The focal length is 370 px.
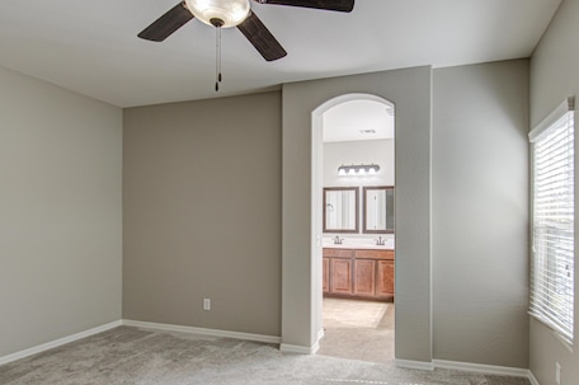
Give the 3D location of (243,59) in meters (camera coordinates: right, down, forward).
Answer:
(-0.37, -1.12, 3.21)

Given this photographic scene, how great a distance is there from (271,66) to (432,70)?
145cm

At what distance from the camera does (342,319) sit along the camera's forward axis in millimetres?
4663

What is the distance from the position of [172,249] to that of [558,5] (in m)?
4.25

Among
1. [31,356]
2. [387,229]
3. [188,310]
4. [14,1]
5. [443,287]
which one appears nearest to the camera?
[14,1]

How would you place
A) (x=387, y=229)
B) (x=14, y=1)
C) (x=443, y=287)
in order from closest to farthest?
(x=14, y=1) < (x=443, y=287) < (x=387, y=229)

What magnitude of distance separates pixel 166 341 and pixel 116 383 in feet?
3.25

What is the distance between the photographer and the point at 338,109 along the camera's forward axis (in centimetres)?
465

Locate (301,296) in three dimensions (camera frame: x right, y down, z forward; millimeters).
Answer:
(133, 1035, 3626)

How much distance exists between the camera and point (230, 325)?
4140 mm

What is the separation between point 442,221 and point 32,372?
374 cm

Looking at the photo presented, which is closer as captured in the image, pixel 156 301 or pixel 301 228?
pixel 301 228

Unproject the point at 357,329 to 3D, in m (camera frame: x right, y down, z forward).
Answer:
(0.81, 1.62, 4.22)

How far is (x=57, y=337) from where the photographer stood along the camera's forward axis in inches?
157

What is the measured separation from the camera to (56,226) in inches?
161

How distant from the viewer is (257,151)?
412 cm

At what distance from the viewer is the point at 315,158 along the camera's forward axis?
3.73 meters

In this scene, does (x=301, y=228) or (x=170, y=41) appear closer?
(x=170, y=41)

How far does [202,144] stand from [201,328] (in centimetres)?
212

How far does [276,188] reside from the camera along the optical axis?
4.00 meters

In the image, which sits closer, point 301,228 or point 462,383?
point 462,383

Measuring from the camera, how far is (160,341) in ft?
13.2

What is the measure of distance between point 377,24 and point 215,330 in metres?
3.50
